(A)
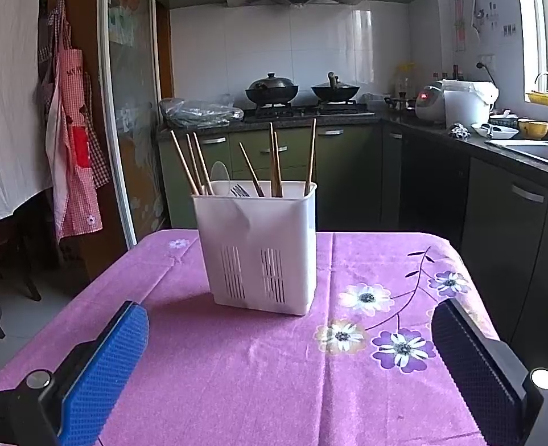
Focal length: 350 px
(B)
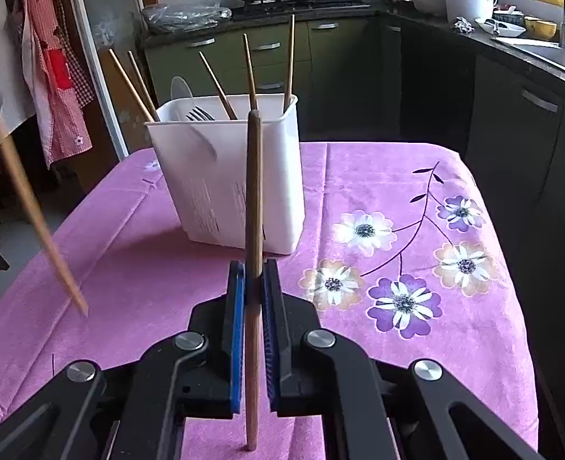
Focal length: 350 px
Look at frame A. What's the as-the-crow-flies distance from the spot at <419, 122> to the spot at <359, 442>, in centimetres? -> 163.6
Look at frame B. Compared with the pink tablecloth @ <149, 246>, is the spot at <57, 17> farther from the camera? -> yes
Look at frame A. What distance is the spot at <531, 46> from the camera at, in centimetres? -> 118.8
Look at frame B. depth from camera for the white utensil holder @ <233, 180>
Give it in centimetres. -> 31.6
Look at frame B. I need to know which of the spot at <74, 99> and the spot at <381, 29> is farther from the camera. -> spot at <381, 29>
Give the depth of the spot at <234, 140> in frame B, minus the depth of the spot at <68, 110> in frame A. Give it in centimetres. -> -88.6
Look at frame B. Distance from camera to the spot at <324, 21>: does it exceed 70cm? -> yes
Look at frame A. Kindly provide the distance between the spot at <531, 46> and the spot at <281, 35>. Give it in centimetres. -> 159.5
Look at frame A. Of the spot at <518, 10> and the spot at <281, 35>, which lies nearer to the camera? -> spot at <518, 10>
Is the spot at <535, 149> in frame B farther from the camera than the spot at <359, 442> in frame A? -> yes
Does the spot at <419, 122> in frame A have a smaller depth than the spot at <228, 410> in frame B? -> no
